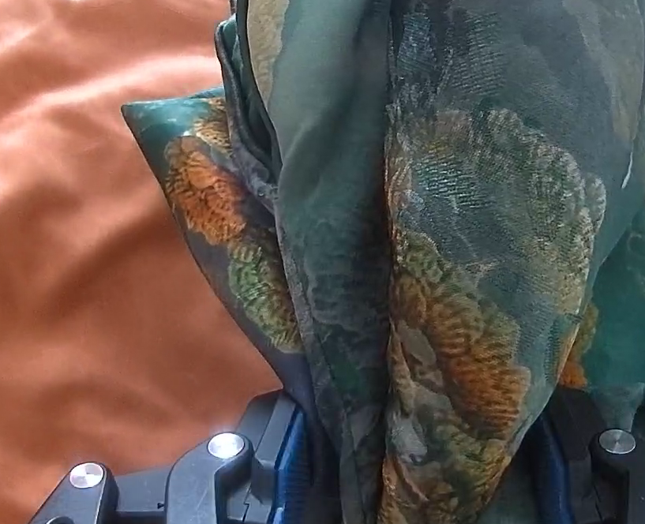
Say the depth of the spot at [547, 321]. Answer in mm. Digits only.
73
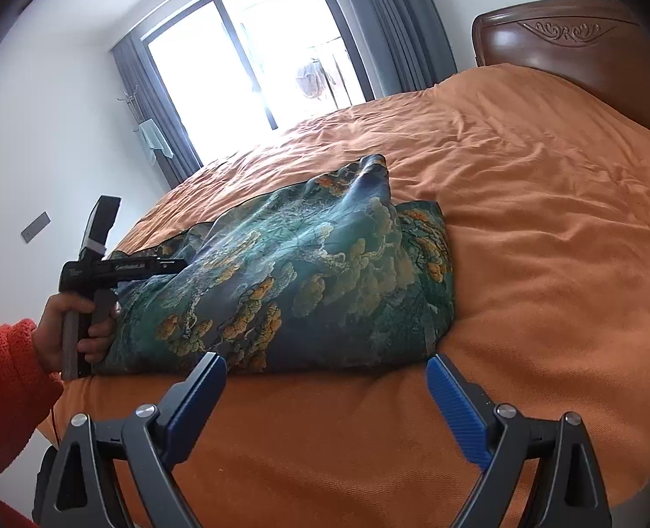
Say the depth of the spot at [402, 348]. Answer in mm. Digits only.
161
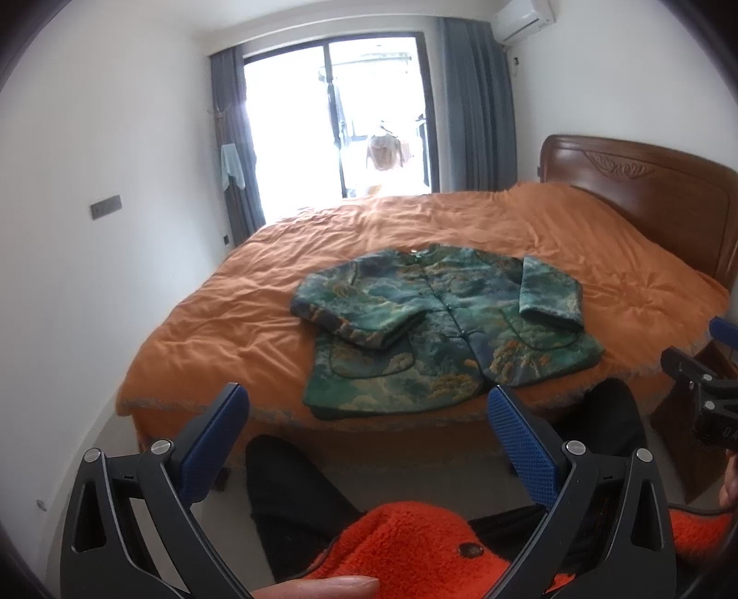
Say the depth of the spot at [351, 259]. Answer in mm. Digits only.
931
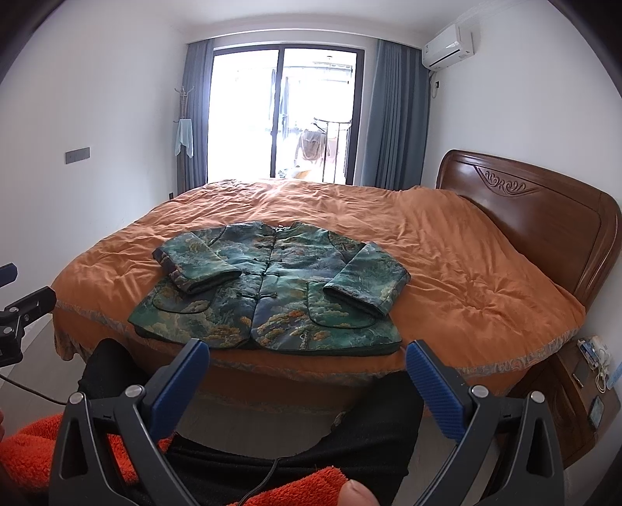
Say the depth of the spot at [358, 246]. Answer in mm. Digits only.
770
